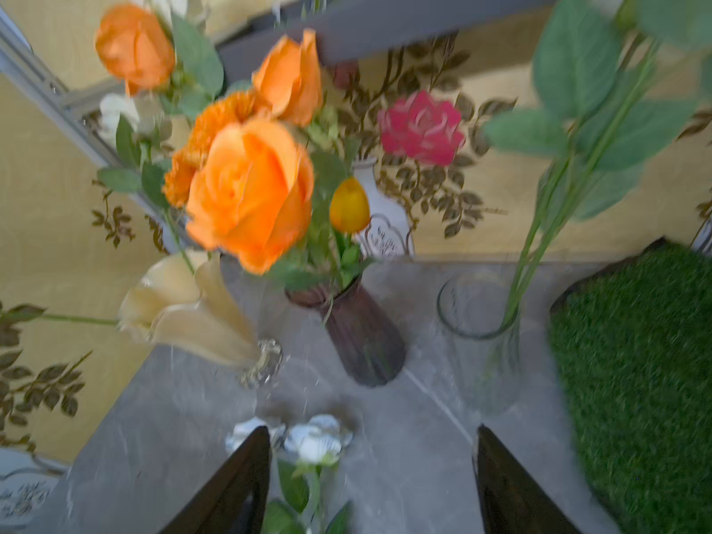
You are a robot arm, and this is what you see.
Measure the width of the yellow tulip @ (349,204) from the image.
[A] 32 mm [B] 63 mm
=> [A] 32 mm
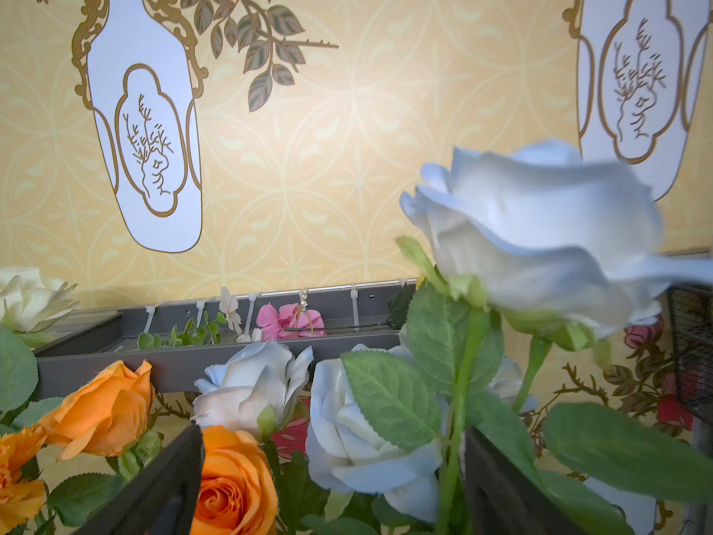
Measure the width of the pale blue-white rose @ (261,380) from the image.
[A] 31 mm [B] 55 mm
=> [B] 55 mm
